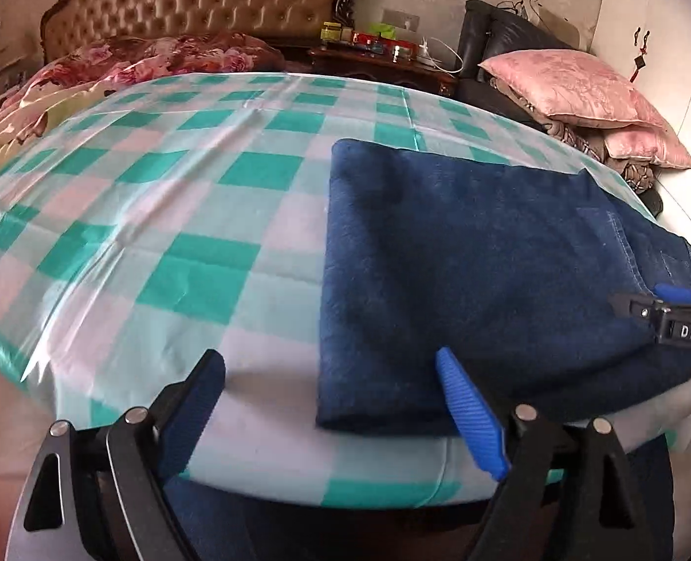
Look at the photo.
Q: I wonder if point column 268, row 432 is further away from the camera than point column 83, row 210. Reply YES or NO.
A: NO
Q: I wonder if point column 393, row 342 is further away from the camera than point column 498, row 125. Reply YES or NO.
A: NO
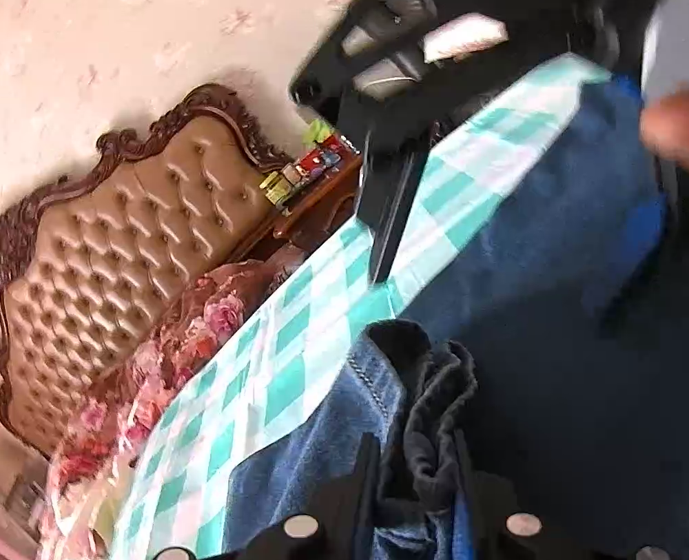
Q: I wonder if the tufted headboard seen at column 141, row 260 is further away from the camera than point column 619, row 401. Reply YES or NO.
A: YES
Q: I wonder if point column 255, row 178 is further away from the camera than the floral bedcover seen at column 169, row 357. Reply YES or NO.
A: YES
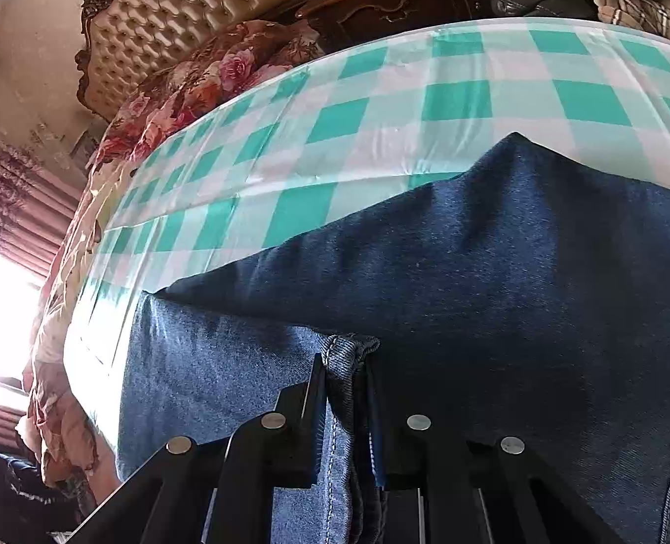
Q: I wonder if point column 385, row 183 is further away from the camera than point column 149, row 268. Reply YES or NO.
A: NO
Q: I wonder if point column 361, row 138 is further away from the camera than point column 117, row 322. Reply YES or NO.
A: NO
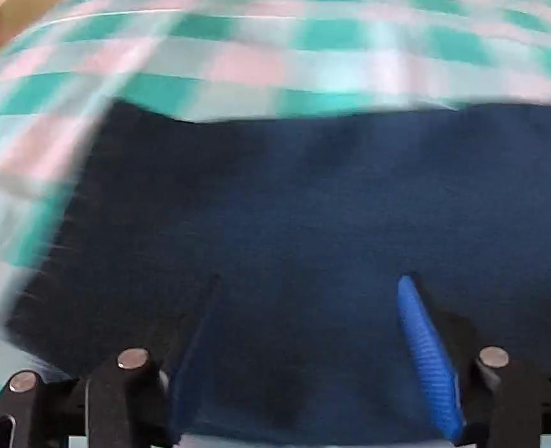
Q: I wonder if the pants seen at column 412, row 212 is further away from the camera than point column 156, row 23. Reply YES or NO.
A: NO
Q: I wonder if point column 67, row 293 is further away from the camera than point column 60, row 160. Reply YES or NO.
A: NO
